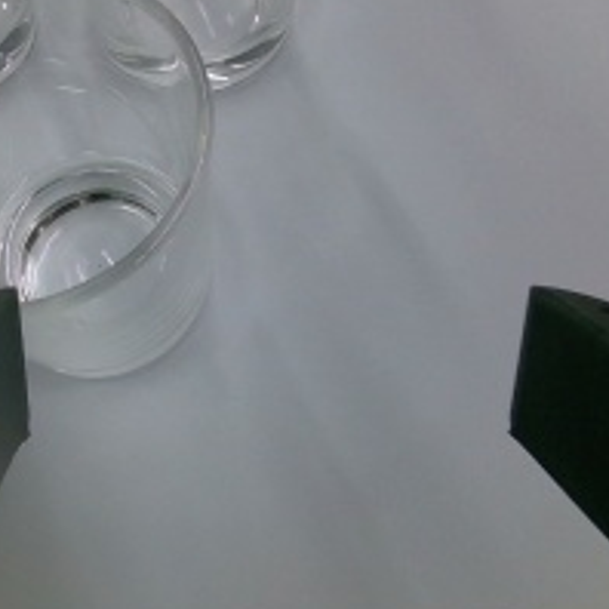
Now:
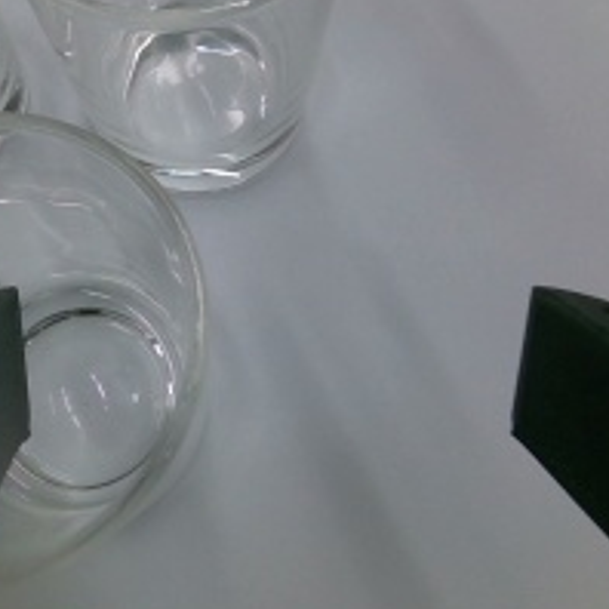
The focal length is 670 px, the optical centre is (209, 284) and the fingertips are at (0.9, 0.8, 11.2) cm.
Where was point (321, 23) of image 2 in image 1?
out of view
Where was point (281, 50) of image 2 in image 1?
out of view
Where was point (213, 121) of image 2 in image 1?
[209, 32]
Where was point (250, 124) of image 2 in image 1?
[243, 34]
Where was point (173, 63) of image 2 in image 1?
out of view
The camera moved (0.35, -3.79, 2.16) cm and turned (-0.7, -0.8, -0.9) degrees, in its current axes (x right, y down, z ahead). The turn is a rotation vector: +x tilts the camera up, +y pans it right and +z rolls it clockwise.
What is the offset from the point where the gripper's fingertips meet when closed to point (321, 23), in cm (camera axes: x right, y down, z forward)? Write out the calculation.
Match in image 1: out of view, so can't triangulate
Estimated depth ≈ 17.9 cm
Right of the camera = (x − centre x) × depth ÷ focal length = (321 − 209) × 17.9 ÷ 670 = 3.0 cm
Down from the camera = (y − centre y) × depth ÷ focal length = (23 − 284) × 17.9 ÷ 670 = -7.0 cm
Offset = (right, down, depth) − fingertips = (3.0, -7.0, 17.9) − (0.9, 0.8, 11.2) = (2.1, -7.8, 6.7) cm
Would closing now pinch that exact spot? no
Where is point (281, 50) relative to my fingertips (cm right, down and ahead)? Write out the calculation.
Match in image 1: out of view, so can't triangulate
Estimated depth ≈ 18.9 cm
Right of the camera = (x − centre x) × depth ÷ focal length = (281 − 209) × 18.9 ÷ 670 = 2.0 cm
Down from the camera = (y − centre y) × depth ÷ focal length = (50 − 284) × 18.9 ÷ 670 = -6.6 cm
Offset = (right, down, depth) − fingertips = (2.0, -6.6, 18.9) − (0.9, 0.8, 11.2) = (1.1, -7.4, 7.7) cm
Would closing now pinch that exact spot? no
